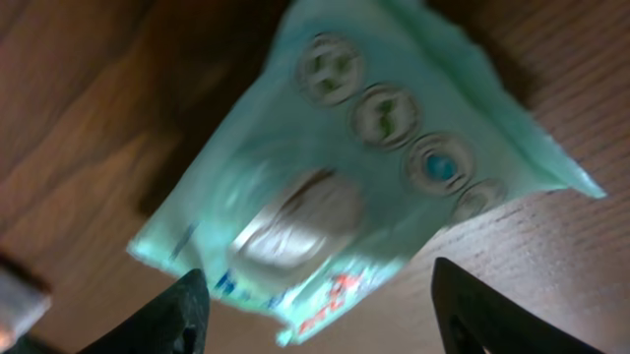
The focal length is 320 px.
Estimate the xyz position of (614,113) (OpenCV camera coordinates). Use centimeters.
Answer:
(8.4, -1.7, 8.8)

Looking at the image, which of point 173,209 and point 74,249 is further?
point 74,249

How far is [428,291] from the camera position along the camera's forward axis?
0.133m

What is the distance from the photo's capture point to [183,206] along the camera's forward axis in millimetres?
90

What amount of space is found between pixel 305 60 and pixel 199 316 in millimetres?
77

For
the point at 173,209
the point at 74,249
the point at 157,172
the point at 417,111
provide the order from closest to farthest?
1. the point at 417,111
2. the point at 173,209
3. the point at 157,172
4. the point at 74,249

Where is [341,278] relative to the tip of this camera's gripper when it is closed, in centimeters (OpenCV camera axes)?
(0.8, -0.7, -1.0)

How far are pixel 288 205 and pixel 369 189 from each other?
2.0cm

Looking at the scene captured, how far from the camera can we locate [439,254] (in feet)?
0.400

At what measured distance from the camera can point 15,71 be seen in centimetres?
10.4

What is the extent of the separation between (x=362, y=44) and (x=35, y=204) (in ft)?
0.498

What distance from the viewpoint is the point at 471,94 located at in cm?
6.6

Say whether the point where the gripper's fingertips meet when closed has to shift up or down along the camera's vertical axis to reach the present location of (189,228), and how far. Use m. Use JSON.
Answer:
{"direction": "up", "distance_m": 0.020}

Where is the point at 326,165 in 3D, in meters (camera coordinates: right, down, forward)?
(0.003, -0.002, 0.074)

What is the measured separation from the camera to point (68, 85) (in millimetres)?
104

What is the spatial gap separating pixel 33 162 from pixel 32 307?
84mm

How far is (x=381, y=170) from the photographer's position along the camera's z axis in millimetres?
72

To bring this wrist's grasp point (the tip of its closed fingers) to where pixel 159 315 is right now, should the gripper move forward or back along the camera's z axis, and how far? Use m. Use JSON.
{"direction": "back", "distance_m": 0.025}

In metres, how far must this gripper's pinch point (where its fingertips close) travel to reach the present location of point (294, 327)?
0.016

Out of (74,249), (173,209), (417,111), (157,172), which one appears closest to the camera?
(417,111)

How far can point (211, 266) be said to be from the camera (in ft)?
0.307

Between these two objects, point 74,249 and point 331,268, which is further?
point 74,249

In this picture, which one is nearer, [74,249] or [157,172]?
[157,172]

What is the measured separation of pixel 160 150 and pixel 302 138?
0.066 metres

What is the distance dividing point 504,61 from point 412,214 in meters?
0.050

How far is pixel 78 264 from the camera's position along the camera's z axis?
153mm

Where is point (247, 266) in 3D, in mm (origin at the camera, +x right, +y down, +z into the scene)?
(-18, 26, 90)
